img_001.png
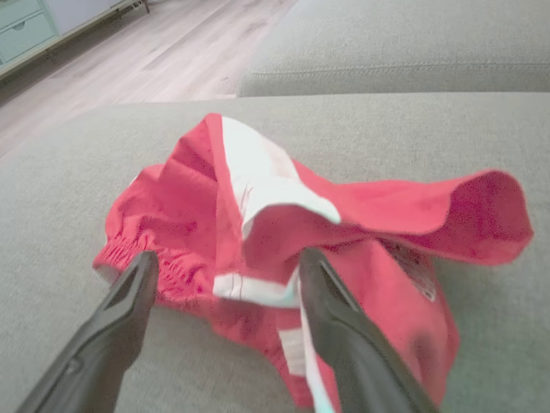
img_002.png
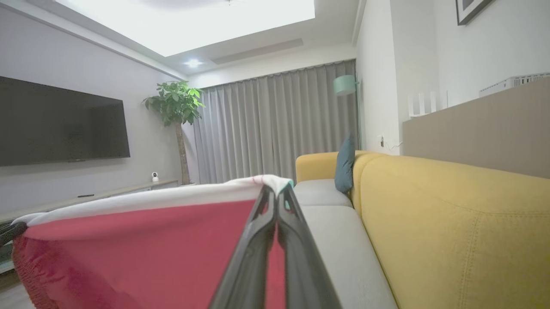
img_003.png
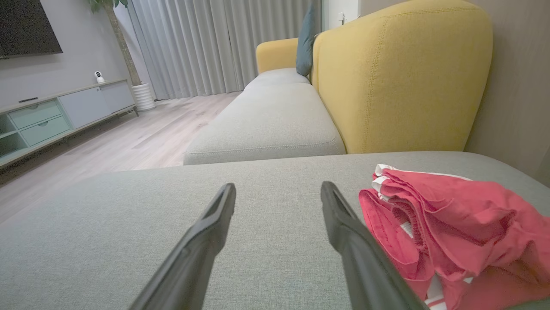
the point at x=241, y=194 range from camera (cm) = 38.2
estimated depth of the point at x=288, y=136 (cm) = 69.2
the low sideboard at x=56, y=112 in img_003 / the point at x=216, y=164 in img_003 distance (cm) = 235.3
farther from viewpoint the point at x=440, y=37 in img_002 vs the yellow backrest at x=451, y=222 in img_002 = point at x=440, y=37 in img_002
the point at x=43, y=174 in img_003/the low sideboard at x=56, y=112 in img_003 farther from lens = low sideboard at x=56, y=112 in img_003
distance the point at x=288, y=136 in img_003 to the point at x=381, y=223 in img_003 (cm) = 46.1
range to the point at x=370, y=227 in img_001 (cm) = 13.1
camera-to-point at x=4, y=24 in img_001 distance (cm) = 177.9
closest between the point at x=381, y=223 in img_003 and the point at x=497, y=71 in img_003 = point at x=381, y=223 in img_003
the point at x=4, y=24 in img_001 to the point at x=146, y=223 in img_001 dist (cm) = 234.1
